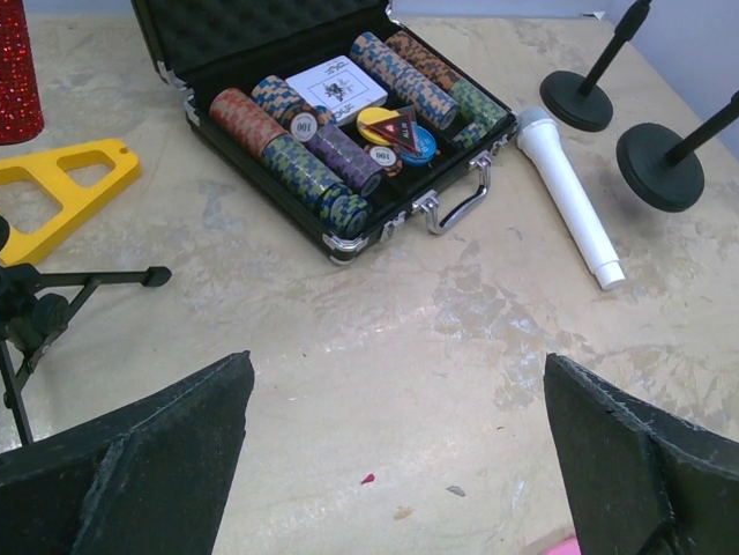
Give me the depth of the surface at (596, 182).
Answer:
0.592 metres
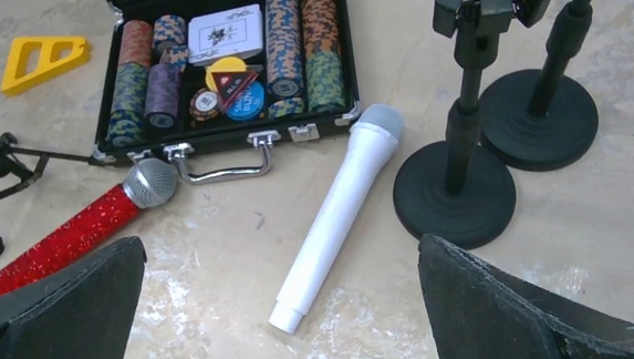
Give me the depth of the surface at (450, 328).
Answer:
0.122 metres
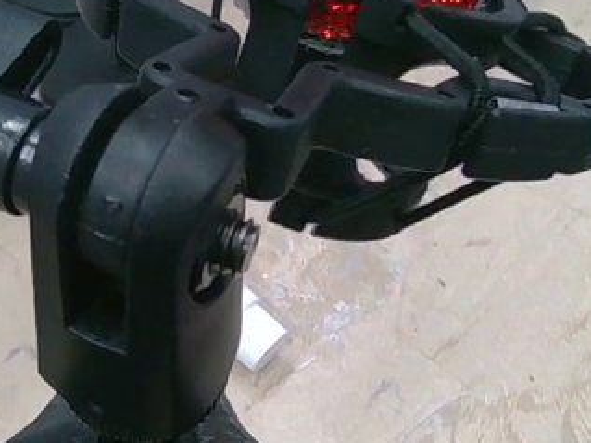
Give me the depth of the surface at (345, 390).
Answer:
0.378 metres
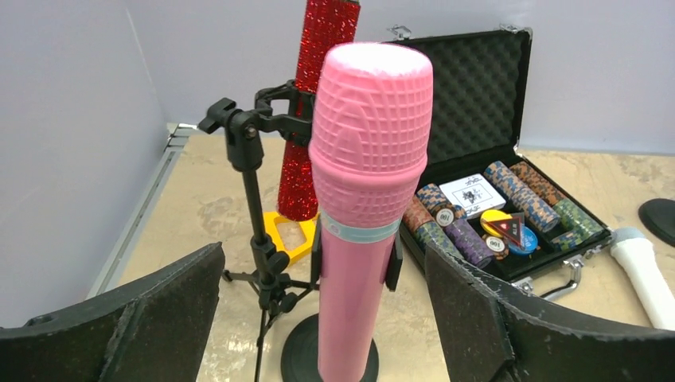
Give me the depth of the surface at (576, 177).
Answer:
0.645 metres
